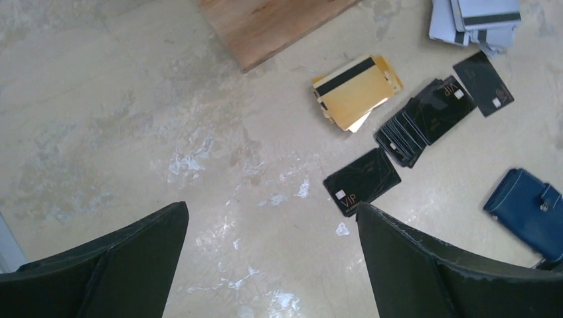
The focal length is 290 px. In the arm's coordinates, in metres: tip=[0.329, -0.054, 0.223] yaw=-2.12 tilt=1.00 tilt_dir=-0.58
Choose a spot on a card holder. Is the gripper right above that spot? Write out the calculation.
Card holder: pixel (524, 203)
Going straight down, the gripper lands at: (269, 207)
Gap right in the image ≈ 0.328 m
Gap up in the image ≈ 0.004 m
Image right, in the arm's axes = (cos(yaw), sin(yaw)) = (cos(-2.12), sin(-2.12)) = (-0.522, -0.853)
Image up, in the arm's axes = (-sin(yaw), cos(yaw)) = (0.853, -0.522)
Move = gap right · image right + gap up · image up = 0.328 · (-0.522, -0.853) + 0.004 · (0.853, -0.522) = (-0.168, -0.282) m
Target = tip + move = (0.329, -0.054) + (-0.168, -0.282) = (0.161, -0.336) m
Length of the move = √((-0.168)² + (-0.282)²) = 0.328 m
Lined up (within 0.02 m)? 0.328 ≥ 0.02, so no
